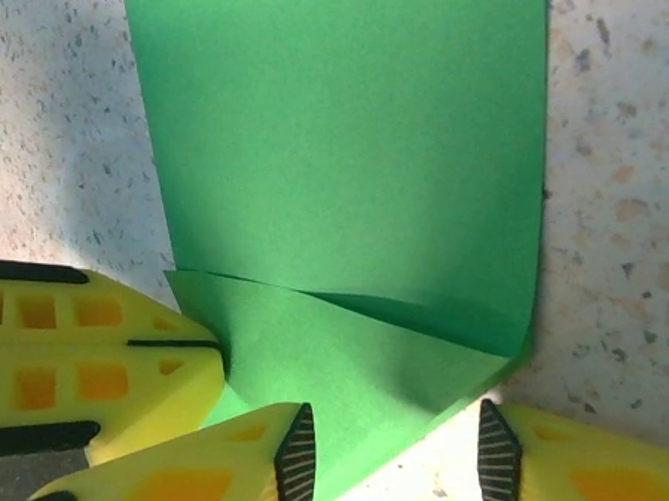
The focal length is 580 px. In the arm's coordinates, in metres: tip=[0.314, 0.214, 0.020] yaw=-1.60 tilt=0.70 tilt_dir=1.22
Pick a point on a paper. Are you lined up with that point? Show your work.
Paper: pixel (357, 388)
Spot straight below the gripper: (434, 403)
Gap right in the image ≈ -0.019 m
Gap up in the image ≈ -0.004 m
Image right, in the arm's axes = (cos(yaw), sin(yaw)) = (cos(-1.60), sin(-1.60)) = (-0.029, -1.000)
Image up, in the arm's axes = (-sin(yaw), cos(yaw)) = (1.000, -0.029)
Move = gap right · image right + gap up · image up = -0.019 · (-0.029, -1.000) + (-0.004) · (1.000, -0.029) = (-0.003, 0.019) m
Target = tip + move = (0.314, 0.214) + (-0.003, 0.019) = (0.311, 0.233) m
Length of the move = √((-0.003)² + 0.019²) = 0.019 m
Lined up (within 0.02 m)? 0.019 < 0.02, so yes
